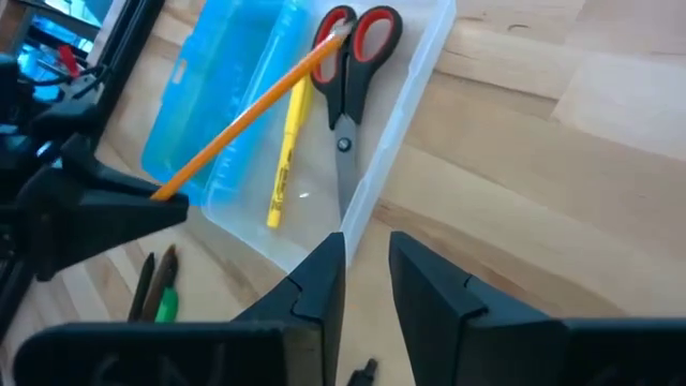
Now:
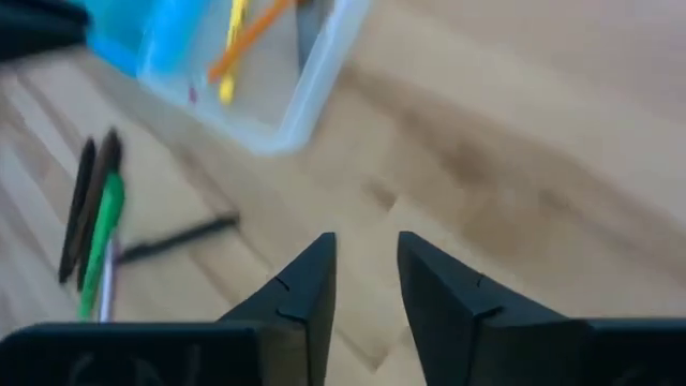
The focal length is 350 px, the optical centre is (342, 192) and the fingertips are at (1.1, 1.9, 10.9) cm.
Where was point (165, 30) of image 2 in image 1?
[229, 170]
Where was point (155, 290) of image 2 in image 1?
out of view
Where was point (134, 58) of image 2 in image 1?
[201, 192]
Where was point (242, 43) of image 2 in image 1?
[289, 181]
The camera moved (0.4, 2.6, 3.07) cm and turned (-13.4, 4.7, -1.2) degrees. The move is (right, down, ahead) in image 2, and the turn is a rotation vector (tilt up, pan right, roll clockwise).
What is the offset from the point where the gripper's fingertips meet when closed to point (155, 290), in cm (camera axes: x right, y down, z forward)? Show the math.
Same point in image 1: out of view, so can't triangulate
Depth by eye: about 28.0 cm
Right of the camera: about -15.1 cm
Down from the camera: about 7.9 cm
From the fingertips = (right, down, depth) - fingertips = (-15.1, 7.9, 28.0) - (1.1, 1.9, 10.9) = (-16.2, 6.0, 17.1) cm
Between the fingers? no
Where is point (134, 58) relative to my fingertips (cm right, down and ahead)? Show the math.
Same point in image 1: (201, 192)
Lens distortion: small
Without the rotation = (201, 192) rotated by (13.4, -4.7, 1.2) degrees = (162, 103)
Disparity in y = 103 - 58 = 45 px
Pixels from centre = 103 - 192 = -89 px
Depth = (focal length * move down - pixels from centre * move ahead) / disparity = (350 * 2.6 - (-89) * 3.07) / 45 = (910 - (-273.23)) / 45 = 1183.23 / 45 = 26.3 cm
Right of the camera: about -15.9 cm
Down from the camera: about -10.2 cm
From the fingertips = (right, down, depth) - fingertips = (-15.9, -10.2, 26.3) - (1.1, 1.9, 10.9) = (-17.0, -12.1, 15.4) cm
Between the fingers? no
